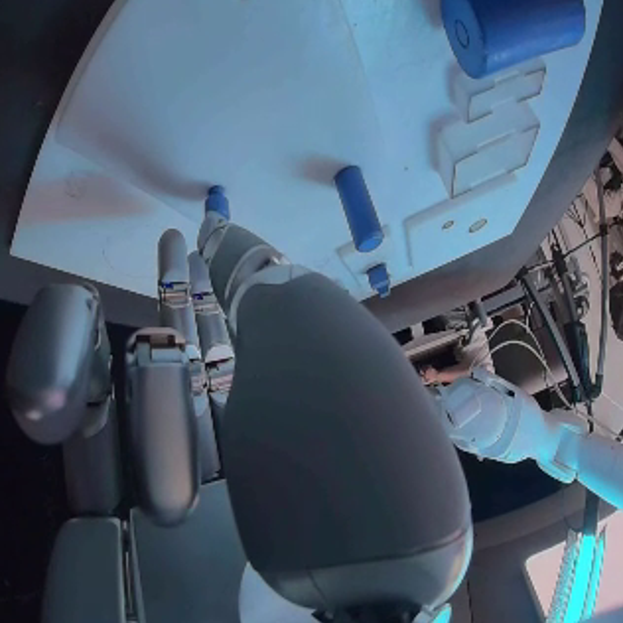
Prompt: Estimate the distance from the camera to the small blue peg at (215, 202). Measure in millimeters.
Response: Around 124 millimeters.

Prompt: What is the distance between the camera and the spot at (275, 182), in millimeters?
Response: Around 148 millimeters.

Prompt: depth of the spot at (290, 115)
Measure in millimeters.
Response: Around 114 millimeters.

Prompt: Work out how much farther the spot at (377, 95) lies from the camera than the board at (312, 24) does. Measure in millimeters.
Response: Around 37 millimeters.

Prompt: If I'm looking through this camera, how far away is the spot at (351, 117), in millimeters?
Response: Around 124 millimeters.

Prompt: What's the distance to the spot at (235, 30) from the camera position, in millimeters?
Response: Around 74 millimeters.

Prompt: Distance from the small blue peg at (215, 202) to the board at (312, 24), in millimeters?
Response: Around 80 millimeters.

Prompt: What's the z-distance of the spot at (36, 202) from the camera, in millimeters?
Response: Around 93 millimeters.

